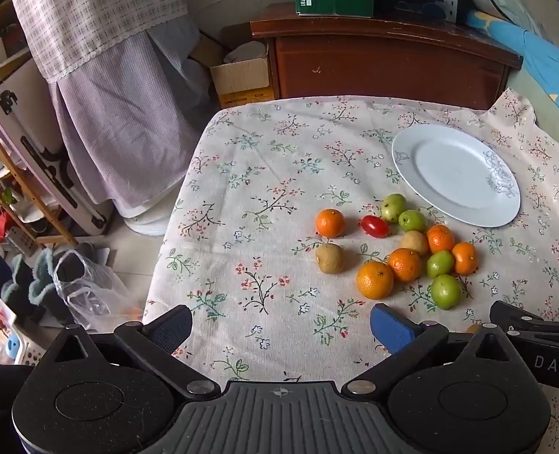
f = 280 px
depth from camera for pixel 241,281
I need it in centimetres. 25.9 centimetres.
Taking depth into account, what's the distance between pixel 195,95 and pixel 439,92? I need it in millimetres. 500 millimetres.
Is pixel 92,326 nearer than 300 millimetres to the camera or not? No.
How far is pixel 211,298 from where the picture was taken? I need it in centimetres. 24.7 centimetres.
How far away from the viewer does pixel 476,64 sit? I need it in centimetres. 33.3 centimetres.
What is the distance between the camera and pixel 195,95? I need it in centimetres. 53.9 centimetres.
